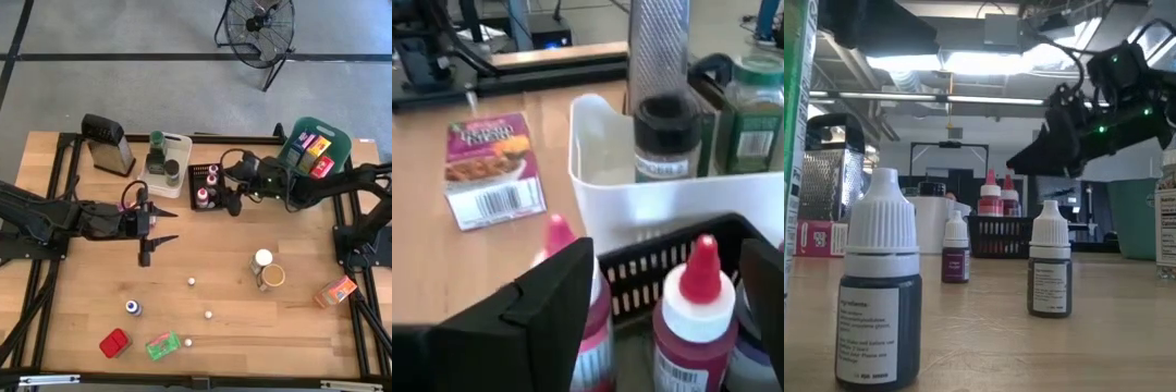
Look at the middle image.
**Question:** Which is closest to the pincers, the green-lidded jar @ (757, 115) or the black-lidded jar @ (667, 137)?
**Answer:** the black-lidded jar

**Question:** How far apart are the fingertips and the small red packet @ (491, 169)?
**Answer:** 23.0cm

